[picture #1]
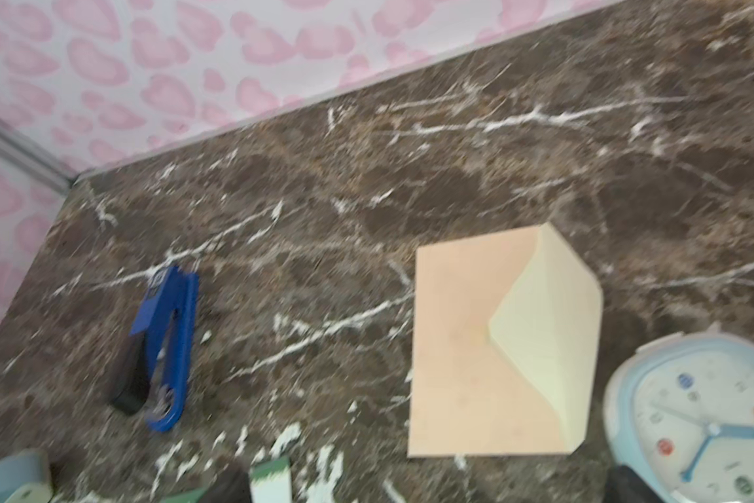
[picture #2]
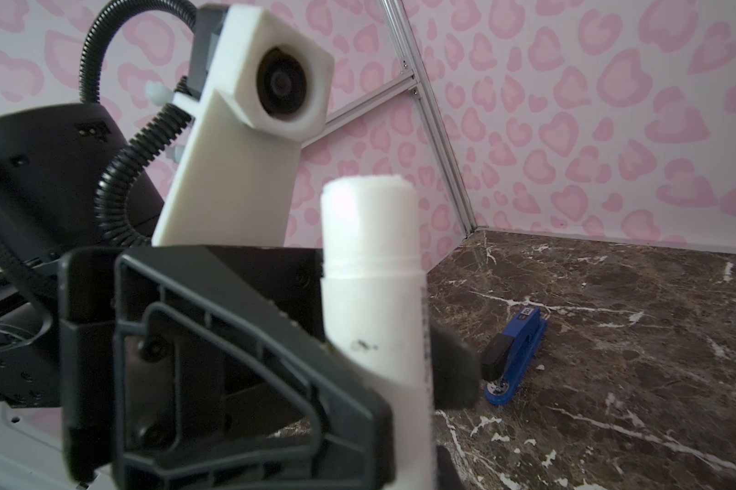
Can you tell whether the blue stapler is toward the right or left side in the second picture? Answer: right
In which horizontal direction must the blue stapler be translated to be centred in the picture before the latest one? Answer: right
